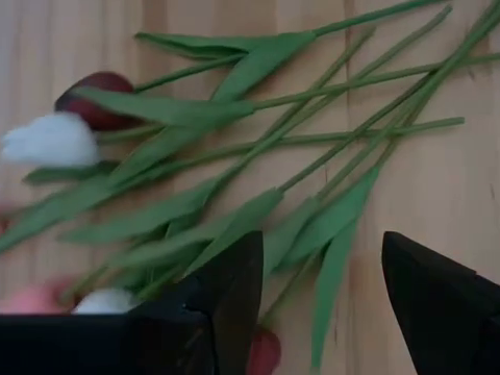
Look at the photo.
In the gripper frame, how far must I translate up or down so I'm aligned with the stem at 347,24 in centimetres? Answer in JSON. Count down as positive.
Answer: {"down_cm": -8.2}
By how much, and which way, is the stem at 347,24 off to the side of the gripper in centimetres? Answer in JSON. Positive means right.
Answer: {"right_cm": 2.1}
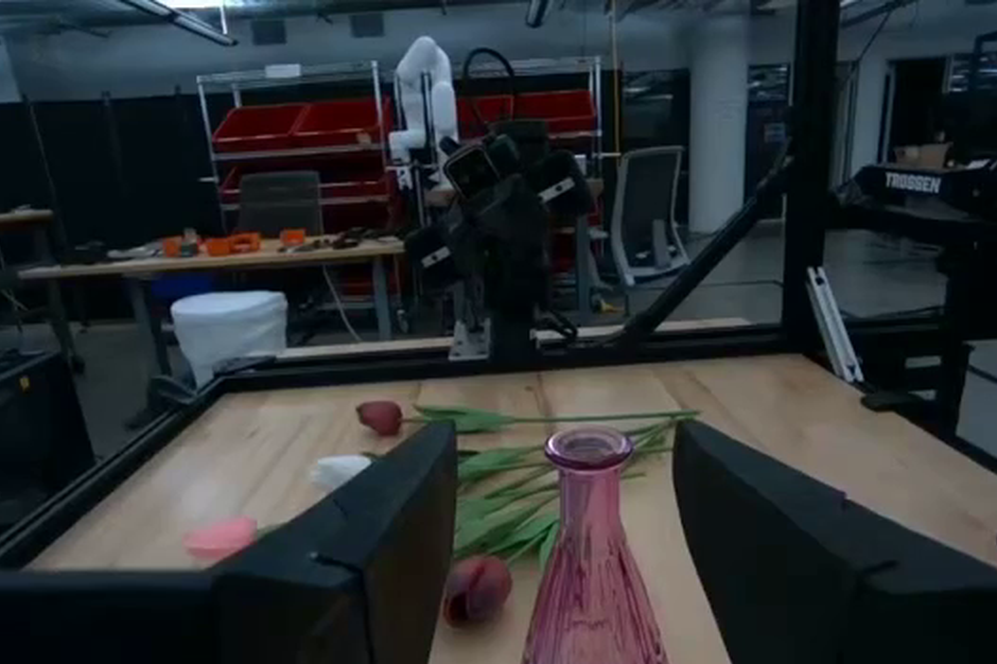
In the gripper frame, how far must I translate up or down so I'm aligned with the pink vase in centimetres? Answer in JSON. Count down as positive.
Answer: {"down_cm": 13.3}
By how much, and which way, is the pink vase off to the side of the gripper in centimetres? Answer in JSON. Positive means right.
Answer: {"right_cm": 1.9}
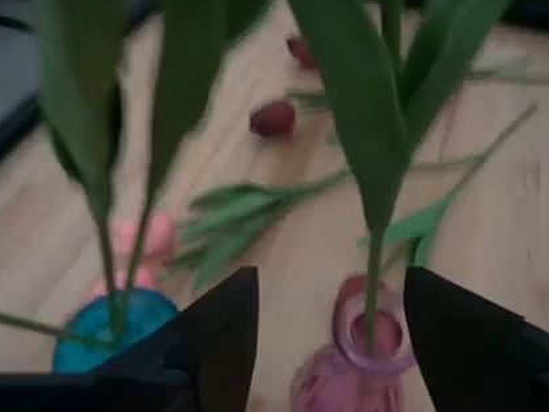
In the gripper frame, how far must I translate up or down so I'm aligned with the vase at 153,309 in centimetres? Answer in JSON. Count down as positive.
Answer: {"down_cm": 6.9}
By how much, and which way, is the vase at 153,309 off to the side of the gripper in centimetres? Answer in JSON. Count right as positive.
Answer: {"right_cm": -8.6}
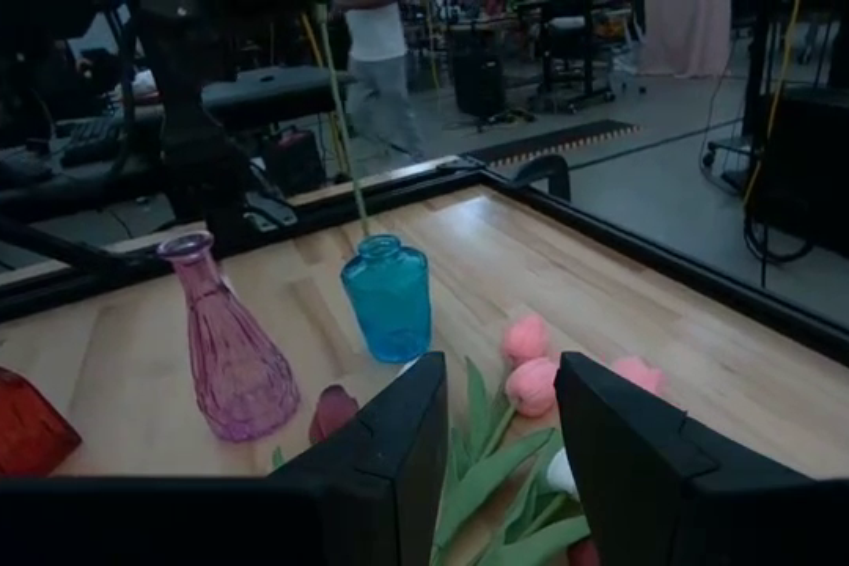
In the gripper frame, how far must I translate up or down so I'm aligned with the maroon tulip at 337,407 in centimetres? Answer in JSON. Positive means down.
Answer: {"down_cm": 13.6}
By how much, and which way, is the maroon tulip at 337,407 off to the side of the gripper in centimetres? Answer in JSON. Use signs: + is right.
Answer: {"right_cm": -9.1}
